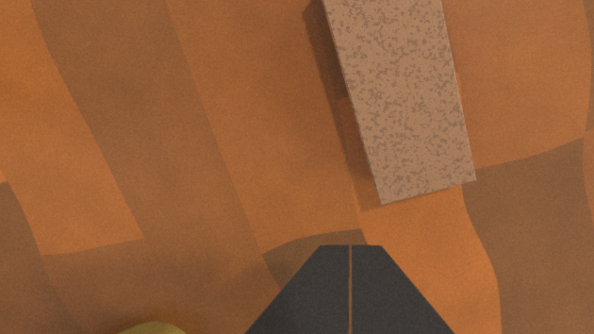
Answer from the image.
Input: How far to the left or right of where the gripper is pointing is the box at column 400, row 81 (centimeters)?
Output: right by 2.0 centimeters
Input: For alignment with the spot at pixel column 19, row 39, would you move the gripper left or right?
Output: left
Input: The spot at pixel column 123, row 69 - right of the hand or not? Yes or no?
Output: no
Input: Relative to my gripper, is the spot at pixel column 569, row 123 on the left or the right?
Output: right
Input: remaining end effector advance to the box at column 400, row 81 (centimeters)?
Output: 8.8 centimeters
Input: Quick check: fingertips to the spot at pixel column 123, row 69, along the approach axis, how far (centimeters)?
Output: 11.7 centimeters
